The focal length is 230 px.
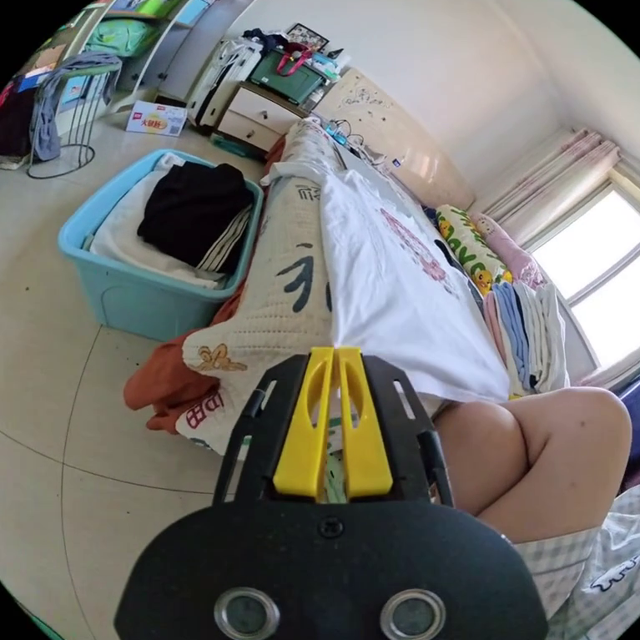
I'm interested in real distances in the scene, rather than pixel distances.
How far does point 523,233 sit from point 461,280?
2189mm

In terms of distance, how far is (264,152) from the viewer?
171.8cm

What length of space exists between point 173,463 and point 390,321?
2.045 ft

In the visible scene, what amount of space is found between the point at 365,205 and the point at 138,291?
1.843 feet

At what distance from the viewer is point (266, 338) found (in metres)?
0.229

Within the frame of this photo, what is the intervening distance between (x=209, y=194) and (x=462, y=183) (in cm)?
320.4

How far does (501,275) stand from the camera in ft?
5.146

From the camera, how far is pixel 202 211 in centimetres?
54.5

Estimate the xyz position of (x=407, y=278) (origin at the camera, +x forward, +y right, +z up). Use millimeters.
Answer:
(380, 148, 73)

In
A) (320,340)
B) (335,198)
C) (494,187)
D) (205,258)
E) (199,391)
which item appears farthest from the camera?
(494,187)

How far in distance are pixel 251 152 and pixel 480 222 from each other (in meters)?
2.272

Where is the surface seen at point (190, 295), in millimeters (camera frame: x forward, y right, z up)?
(437, -262, 53)

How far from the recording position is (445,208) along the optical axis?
214.3cm

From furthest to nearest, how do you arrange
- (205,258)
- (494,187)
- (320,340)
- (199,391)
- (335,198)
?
(494,187) > (205,258) > (335,198) > (199,391) > (320,340)

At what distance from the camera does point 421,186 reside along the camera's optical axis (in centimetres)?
249.9

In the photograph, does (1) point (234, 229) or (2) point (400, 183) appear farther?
(2) point (400, 183)

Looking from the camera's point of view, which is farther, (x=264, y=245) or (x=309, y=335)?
(x=264, y=245)

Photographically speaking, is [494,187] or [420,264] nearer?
[420,264]

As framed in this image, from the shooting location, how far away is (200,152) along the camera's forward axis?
1409 mm

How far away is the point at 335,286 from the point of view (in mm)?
250

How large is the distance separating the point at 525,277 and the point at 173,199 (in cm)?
240.3

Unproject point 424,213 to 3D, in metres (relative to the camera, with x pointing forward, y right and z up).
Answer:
(2.252, 1.103, 1.178)

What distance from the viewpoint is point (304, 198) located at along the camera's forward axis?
0.429 metres
